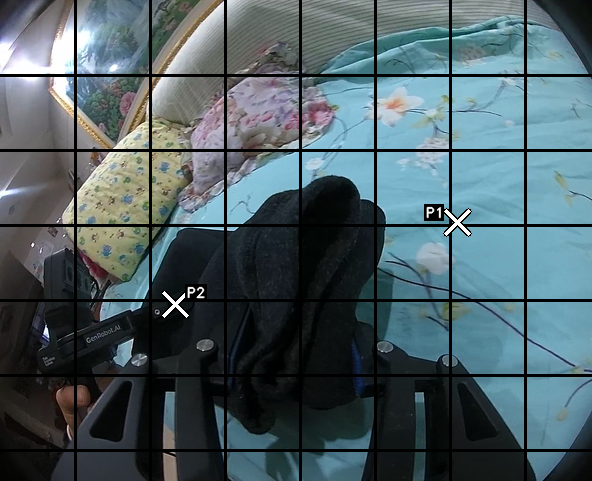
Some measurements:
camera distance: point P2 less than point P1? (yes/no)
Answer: no
